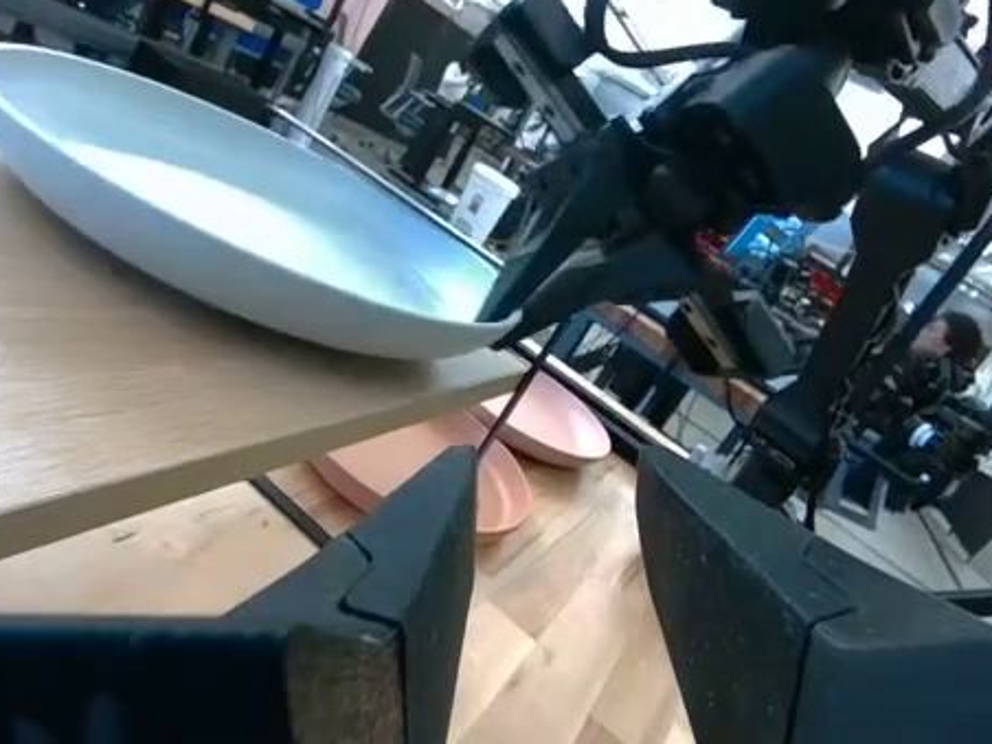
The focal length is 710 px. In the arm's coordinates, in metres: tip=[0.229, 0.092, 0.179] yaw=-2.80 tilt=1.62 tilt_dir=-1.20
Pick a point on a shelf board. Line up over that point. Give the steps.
Shelf board: pixel (62, 424)
Going straight down, the gripper lands at: (419, 705)
Gap right in the picture ≈ -0.080 m
Gap up in the picture ≈ 0.024 m
Picture right, in the arm's axes = (cos(yaw), sin(yaw)) = (cos(-2.80), sin(-2.80)) = (-0.942, -0.335)
Picture up, in the arm's axes = (-sin(yaw), cos(yaw)) = (0.335, -0.942)
Move = gap right × picture right + gap up × picture up = -0.080 × (-0.942, -0.335) + 0.024 × (0.335, -0.942) = (0.083, 0.004) m
New position = tip + move = (0.229, 0.092) + (0.083, 0.004) = (0.312, 0.096) m
Distance to move = √(0.083² + 0.004²) = 0.083 m
Lined up to begin with (within 0.02 m)? 0.083 ≥ 0.02, so no
